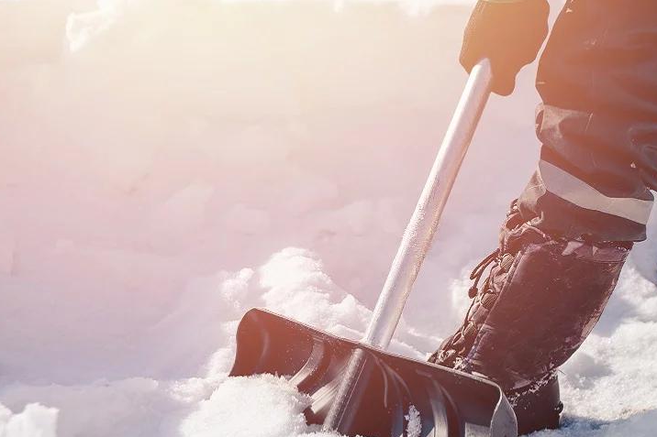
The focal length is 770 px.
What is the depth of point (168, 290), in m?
1.598
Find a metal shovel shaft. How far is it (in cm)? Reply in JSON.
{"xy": [412, 245], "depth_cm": 123.0}
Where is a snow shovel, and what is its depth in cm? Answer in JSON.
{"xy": [392, 387], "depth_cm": 117.7}
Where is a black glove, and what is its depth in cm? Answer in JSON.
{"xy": [505, 38], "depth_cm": 126.2}
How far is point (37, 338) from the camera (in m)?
1.412
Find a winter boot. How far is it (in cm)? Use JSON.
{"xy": [531, 316], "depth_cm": 120.3}
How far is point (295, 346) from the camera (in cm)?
129.3
